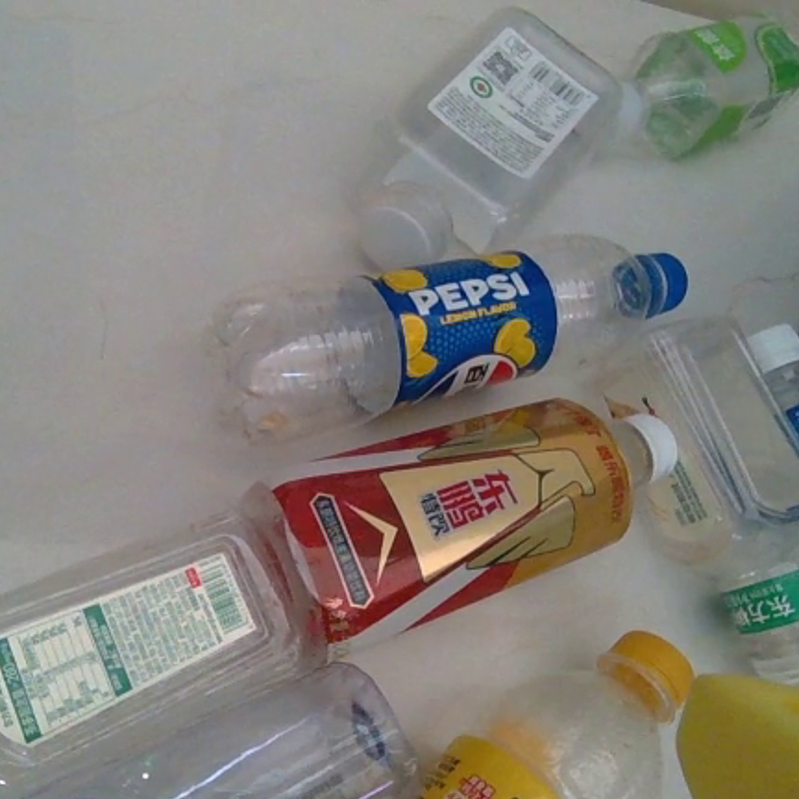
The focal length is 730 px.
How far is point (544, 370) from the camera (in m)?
0.323
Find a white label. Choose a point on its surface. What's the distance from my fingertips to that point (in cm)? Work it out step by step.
Where the fingertips would meet: pixel (318, 713), depth ≈ 9.4 cm
White label: pixel (513, 102), depth ≈ 35.5 cm
Forward = object depth − fingertip depth = 35.5 − 9.4 = 26.1 cm
Right of the fingertips ≈ 10.0 cm
Down from the fingertips ≈ -20.2 cm
Distance = √(forward² + right² + down²) = √(26.1² + 10.0² + (-20.2)²) = 34.5 cm
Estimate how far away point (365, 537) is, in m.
0.231
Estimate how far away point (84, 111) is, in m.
0.351
